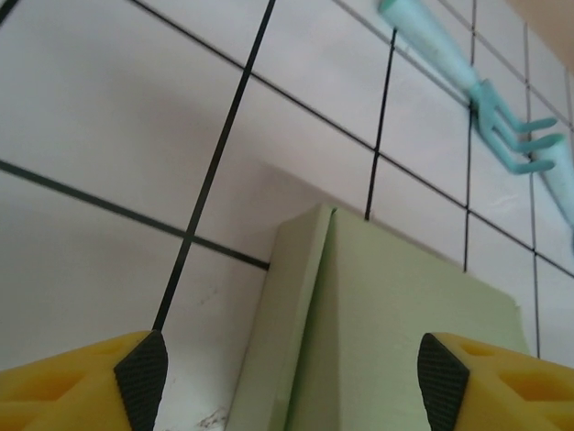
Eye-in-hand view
Operator: Looking at this photo, what's the depth of the spot at (396,163)? Tell me briefly.
Robot: The spot at (396,163) is at a depth of 9.9 inches.
Operator: How far is the spot at (363,80) from where the picture was taken? Use a full sentence.
Robot: Looking through the camera, the spot at (363,80) is about 10.0 inches away.
Operator: Distance between the spot at (339,49) and the spot at (110,355) please
Use a full sentence.
Robot: The segment joining the spot at (339,49) and the spot at (110,355) has a length of 9.2 inches.
Operator: Which sits closer to the camera, the spot at (344,369) or the spot at (154,91), in this frame? Use a full sentence.
Robot: Looking at the spot at (344,369) and the spot at (154,91), what sits nearer the lens is the spot at (344,369).
Operator: Need to know the nearer one: the spot at (326,56) or the spot at (110,355). Use a full sentence.
Robot: Depth-wise, of the spot at (326,56) and the spot at (110,355), the nearer is the spot at (110,355).
Operator: camera to the spot at (339,49) distance pls
Use a full sentence.
Robot: The camera is separated from the spot at (339,49) by 9.7 inches.
Operator: Please estimate how far the spot at (396,163) lies from the spot at (363,80). Use a full sentence.
Robot: Measured in 3D, the distance from the spot at (396,163) to the spot at (363,80) is 2.5 inches.
